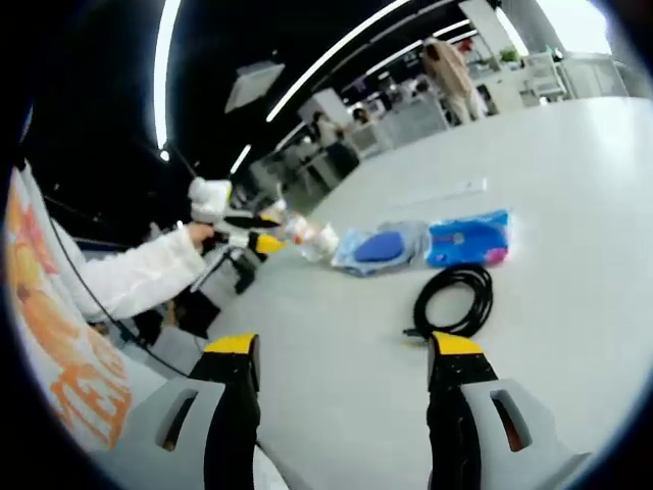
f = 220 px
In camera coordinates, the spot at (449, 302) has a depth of 0.238 m.
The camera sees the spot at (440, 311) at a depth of 0.236 m.
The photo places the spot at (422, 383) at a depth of 0.176 m.
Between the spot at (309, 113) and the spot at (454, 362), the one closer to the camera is the spot at (454, 362).
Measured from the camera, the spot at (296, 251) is 0.707 m away.
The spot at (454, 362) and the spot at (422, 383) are 0.157 m apart.
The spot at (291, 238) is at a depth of 0.522 m.
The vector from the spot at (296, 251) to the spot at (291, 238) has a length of 0.191 m.
